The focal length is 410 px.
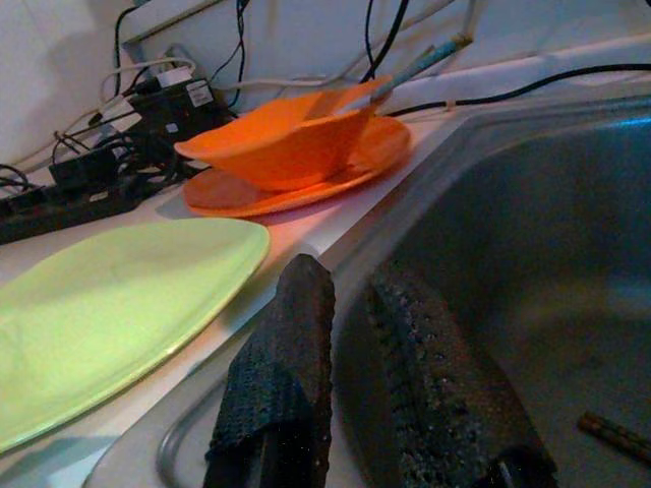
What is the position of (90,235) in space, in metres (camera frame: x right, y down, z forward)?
(-0.244, -0.005, 0.419)

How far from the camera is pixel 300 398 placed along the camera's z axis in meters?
0.061

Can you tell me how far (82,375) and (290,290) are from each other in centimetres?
16.2

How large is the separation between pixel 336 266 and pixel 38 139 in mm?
645

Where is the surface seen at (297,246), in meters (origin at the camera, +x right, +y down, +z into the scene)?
(-0.018, 0.004, 0.256)

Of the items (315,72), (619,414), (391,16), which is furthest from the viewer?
(315,72)

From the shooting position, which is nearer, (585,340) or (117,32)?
(585,340)

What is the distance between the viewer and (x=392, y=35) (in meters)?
0.391

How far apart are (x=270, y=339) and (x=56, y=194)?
0.517 meters

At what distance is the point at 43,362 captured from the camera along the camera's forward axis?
8.41 inches

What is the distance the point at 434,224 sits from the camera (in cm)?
26.5

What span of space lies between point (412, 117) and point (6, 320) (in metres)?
0.400

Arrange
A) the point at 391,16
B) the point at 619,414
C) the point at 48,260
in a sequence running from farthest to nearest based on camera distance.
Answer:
the point at 391,16 → the point at 48,260 → the point at 619,414

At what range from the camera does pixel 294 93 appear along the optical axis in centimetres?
54.8

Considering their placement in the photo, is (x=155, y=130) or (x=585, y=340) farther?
(x=155, y=130)

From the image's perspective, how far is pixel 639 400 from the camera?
11.08 inches

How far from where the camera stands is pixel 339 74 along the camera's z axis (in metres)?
0.496

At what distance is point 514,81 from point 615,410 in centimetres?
30.1

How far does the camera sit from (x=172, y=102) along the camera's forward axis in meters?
0.582

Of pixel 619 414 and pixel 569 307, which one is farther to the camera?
pixel 569 307

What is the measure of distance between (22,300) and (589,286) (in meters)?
0.445

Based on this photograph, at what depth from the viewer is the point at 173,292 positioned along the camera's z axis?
239 mm

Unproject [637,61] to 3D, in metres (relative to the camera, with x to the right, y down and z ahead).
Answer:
(0.264, -0.151, 0.340)
